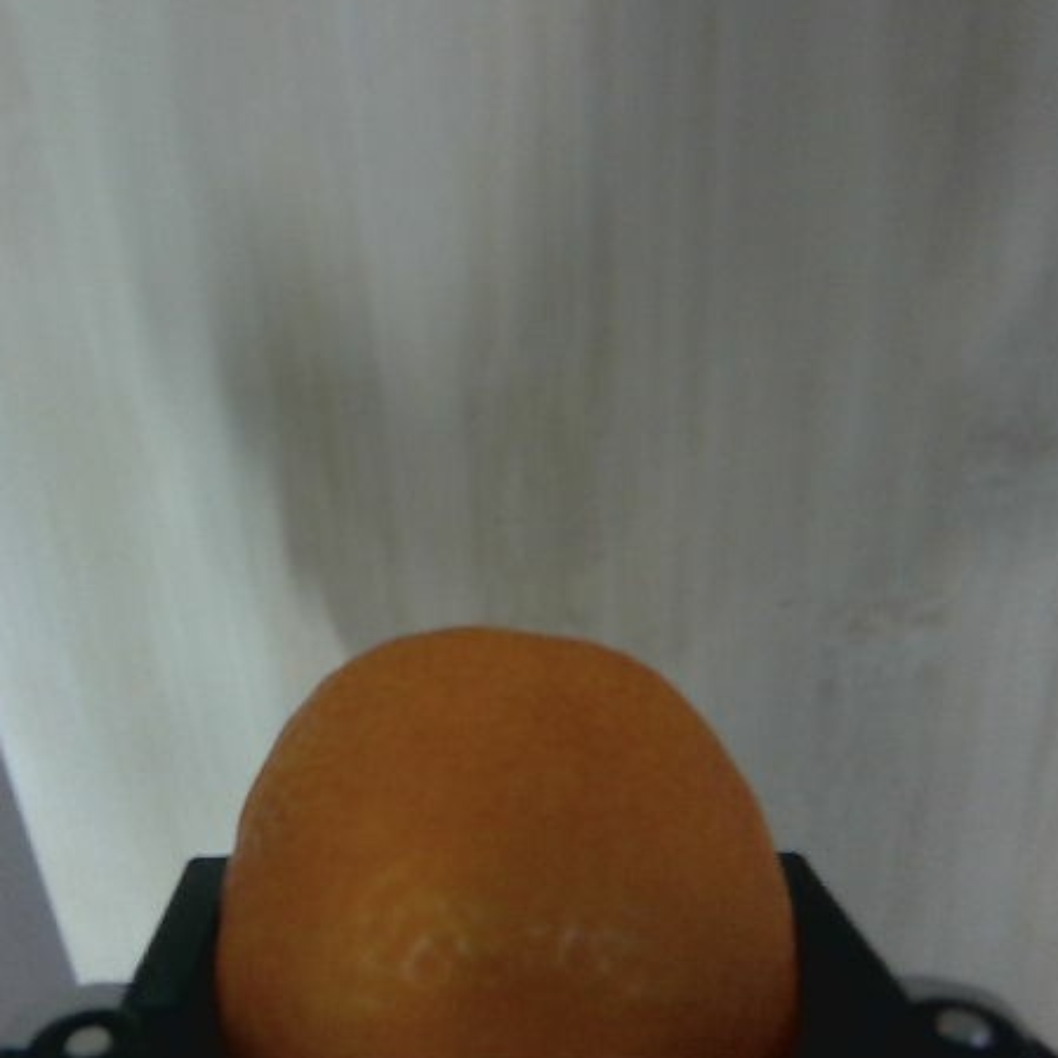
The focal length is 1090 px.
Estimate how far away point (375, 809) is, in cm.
12.0
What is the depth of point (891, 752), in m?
0.197
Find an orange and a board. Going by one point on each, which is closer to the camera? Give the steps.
Orange: at (512, 849), depth ≈ 11.4 cm
Board: at (703, 300), depth ≈ 16.4 cm
Depths: 11.4 < 16.4
Answer: orange
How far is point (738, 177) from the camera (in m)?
0.156
